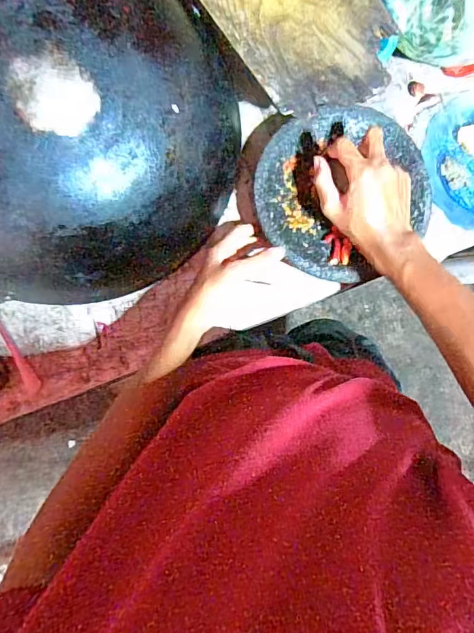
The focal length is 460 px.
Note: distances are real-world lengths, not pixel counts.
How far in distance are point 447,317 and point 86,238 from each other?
13.67 inches

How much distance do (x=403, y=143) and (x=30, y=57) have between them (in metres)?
0.403

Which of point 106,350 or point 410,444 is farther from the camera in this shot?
point 106,350

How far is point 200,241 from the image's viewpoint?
22.11 inches

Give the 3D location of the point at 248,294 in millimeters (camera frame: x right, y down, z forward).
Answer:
(16, -28, 564)

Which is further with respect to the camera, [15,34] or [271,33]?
[271,33]

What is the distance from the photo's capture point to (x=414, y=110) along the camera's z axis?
0.585 metres

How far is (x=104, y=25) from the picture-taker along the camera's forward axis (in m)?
0.410

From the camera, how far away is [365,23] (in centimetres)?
48.3

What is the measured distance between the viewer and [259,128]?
581 mm

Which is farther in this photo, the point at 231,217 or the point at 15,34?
the point at 231,217

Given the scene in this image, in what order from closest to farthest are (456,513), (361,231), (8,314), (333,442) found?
(456,513)
(333,442)
(361,231)
(8,314)

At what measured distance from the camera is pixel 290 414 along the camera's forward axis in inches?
13.55

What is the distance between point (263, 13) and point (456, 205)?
32.1 centimetres

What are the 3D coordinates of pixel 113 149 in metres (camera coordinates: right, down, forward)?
(-0.111, -0.153, 0.427)

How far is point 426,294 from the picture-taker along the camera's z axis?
41.7 centimetres

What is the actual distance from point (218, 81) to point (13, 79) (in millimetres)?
198

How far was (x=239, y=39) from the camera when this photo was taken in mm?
481

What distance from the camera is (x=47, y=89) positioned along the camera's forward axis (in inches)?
15.78

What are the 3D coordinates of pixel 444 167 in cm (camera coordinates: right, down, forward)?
(27.2, -19.5, 57.2)

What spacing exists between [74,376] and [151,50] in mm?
364

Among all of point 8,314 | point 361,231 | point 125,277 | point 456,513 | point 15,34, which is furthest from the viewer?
point 8,314

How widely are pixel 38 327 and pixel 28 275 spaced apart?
10.8 centimetres
